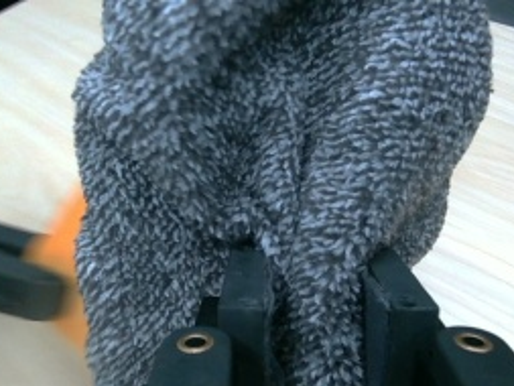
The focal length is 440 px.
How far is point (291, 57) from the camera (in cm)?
8.9
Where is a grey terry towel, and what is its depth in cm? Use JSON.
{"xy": [281, 114], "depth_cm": 8.9}
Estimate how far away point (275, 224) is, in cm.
9.0
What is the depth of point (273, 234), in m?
0.090
